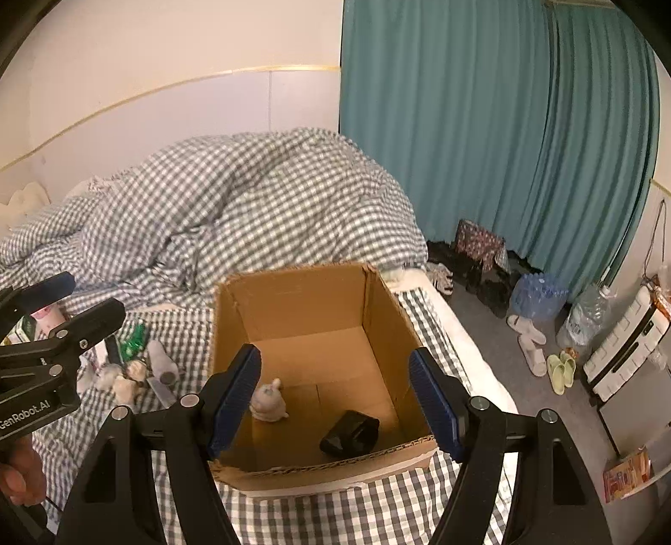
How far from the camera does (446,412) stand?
73 mm

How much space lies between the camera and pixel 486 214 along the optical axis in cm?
168.4

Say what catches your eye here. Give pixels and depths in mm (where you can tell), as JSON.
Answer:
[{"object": "small white plush toy", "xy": [268, 402], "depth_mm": 295}, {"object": "open cardboard box", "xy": [293, 296], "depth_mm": 391}, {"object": "rumpled checked duvet", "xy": [250, 207], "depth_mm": 475}, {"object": "suitcase", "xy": [626, 348]}, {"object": "green wrapper", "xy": [134, 338], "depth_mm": 395}]

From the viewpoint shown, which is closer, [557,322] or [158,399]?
[158,399]

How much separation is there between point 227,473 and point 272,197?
0.449 metres

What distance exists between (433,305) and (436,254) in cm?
128.9

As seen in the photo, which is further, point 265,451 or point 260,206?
point 260,206

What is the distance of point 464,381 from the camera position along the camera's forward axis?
1.148 feet

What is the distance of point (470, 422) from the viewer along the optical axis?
0.068 meters

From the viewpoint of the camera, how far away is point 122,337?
1.374 feet

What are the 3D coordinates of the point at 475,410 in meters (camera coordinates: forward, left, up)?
(0.069, -0.046, -0.045)

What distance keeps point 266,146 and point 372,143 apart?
94.7 centimetres

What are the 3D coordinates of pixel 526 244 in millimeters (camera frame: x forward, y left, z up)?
(1740, -1572, 242)

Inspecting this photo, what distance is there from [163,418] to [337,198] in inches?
19.37

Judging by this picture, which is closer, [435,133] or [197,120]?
[197,120]

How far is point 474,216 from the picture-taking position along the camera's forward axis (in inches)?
66.54

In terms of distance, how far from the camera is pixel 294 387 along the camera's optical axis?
14.50 inches

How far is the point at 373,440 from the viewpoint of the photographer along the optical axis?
0.285m
